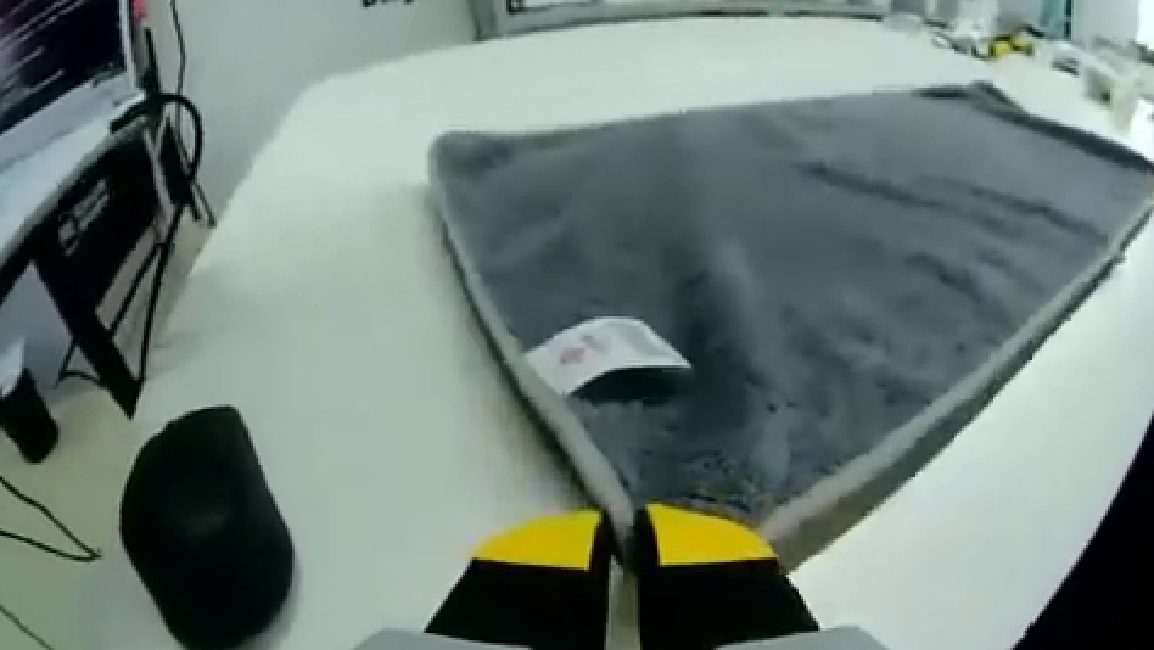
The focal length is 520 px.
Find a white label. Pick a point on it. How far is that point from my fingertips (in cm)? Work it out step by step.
Where the fingertips would meet: at (603, 479), depth: about 12.4 cm
White label: at (595, 349), depth: about 17.5 cm
Forward = object depth - fingertip depth = 17.5 - 12.4 = 5.1 cm
Right of the fingertips: about -0.4 cm
Down from the fingertips: about -2.7 cm
Straight-line distance = sqrt(forward^2 + right^2 + down^2) = sqrt(5.1^2 + (-0.4)^2 + (-2.7)^2) = 5.8 cm
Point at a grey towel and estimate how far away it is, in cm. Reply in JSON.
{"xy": [855, 264], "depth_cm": 22.7}
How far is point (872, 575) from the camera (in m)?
0.117
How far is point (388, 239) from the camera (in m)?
0.291
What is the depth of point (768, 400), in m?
0.161
